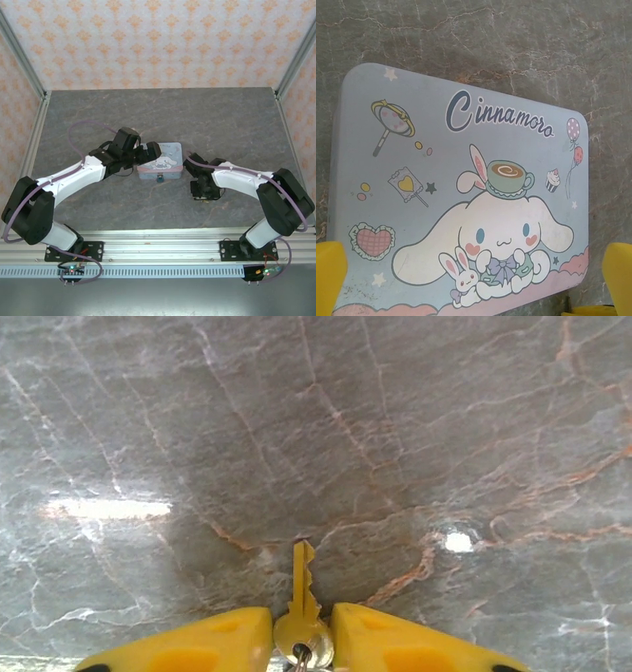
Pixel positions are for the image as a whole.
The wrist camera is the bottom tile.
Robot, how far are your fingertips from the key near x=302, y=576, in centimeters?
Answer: 1.5 centimeters.
